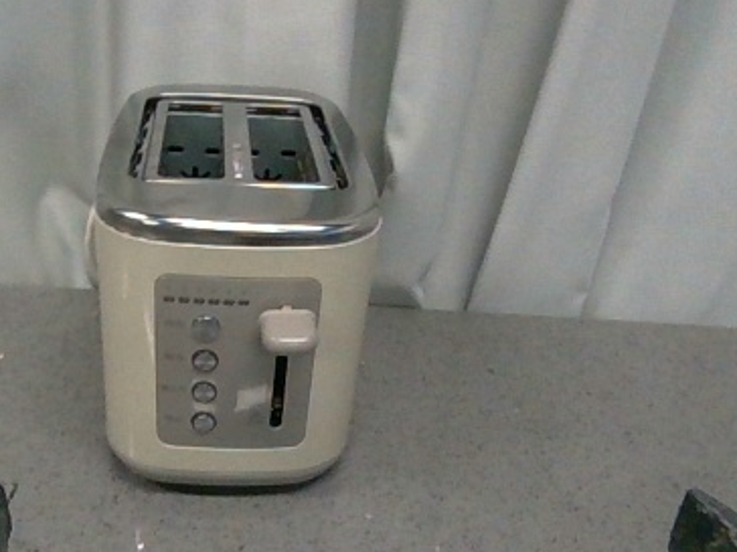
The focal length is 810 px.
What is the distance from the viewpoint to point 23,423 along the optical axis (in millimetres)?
507

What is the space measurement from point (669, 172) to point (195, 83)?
1.234 ft

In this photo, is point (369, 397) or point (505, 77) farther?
point (505, 77)

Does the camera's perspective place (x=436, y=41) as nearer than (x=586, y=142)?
Yes

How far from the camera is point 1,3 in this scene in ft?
1.874

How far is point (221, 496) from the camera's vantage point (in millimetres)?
473

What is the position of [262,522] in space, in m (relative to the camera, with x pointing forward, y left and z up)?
(0.459, 0.062, -0.144)

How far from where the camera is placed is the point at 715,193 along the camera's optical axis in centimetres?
69.3

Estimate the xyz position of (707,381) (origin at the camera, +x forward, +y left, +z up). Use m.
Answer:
(0.680, -0.268, -0.086)

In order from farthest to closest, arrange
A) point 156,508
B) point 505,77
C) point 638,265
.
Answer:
point 638,265 > point 505,77 > point 156,508

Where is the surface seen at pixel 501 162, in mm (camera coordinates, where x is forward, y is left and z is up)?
(676, -103, 89)

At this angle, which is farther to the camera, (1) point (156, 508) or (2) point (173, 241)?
(1) point (156, 508)

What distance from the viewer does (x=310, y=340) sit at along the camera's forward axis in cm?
39.8

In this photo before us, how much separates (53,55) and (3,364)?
0.239 m

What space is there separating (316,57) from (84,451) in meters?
0.333

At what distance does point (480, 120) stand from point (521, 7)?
8.4 cm

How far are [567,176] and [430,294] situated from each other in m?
0.149

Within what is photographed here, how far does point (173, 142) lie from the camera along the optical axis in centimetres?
50.0

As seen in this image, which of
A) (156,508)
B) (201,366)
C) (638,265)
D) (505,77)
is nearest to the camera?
(201,366)

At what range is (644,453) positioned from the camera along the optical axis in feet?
1.890

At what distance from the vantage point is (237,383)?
42.6 centimetres

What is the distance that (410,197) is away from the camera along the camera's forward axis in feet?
2.152

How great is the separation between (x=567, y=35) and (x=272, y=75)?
0.212 m
